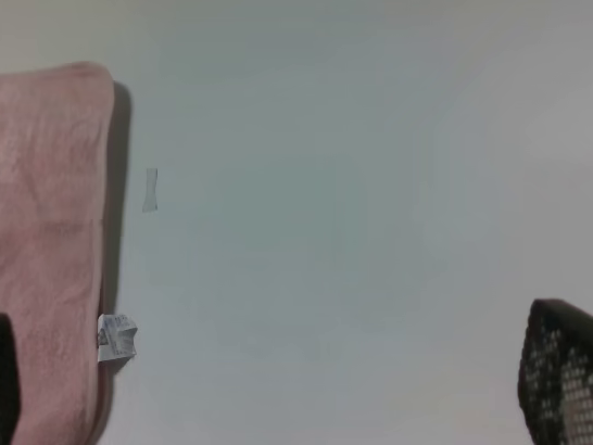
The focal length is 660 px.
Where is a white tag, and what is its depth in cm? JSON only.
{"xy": [117, 338], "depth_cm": 40.0}
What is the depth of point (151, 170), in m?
0.490
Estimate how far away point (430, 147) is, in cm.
48.3
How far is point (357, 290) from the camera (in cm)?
41.3
